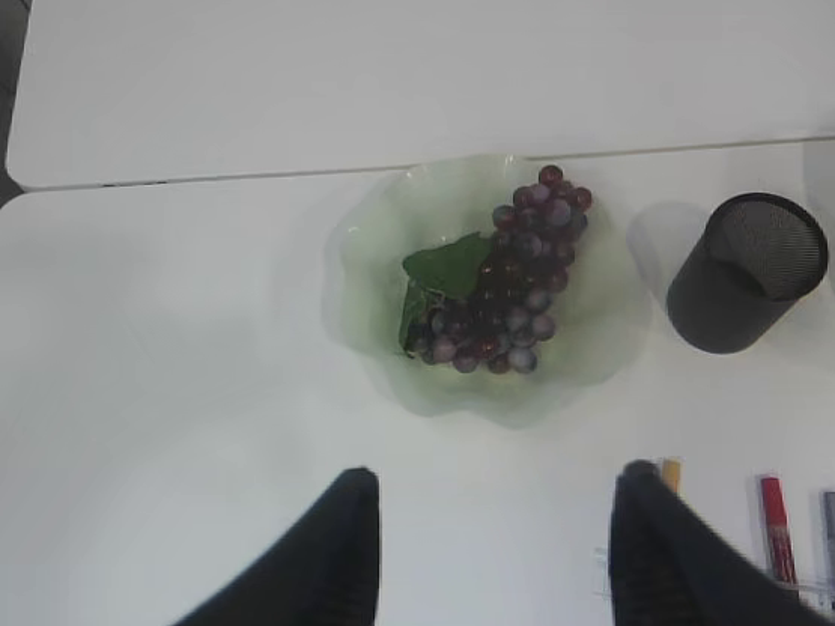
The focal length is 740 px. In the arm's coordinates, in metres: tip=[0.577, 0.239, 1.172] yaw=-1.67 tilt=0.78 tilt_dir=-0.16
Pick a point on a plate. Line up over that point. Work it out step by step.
Plate: pixel (363, 271)
Going straight down, the gripper lands at: (451, 612)
Gap right in the picture ≈ -0.071 m
Gap up in the picture ≈ 0.231 m
Picture right, in the arm's axes = (cos(yaw), sin(yaw)) = (cos(-1.67), sin(-1.67)) = (-0.099, -0.995)
Picture up, in the arm's axes = (-sin(yaw), cos(yaw)) = (0.995, -0.099)
Move = gap right × picture right + gap up × picture up = -0.071 × (-0.099, -0.995) + 0.231 × (0.995, -0.099) = (0.237, 0.048) m
New position = tip + move = (0.577, 0.239) + (0.237, 0.048) = (0.814, 0.287) m
Distance to move = √(0.237² + 0.048²) = 0.242 m
Lined up already (within 0.02 m)? 0.242 ≥ 0.02, so no
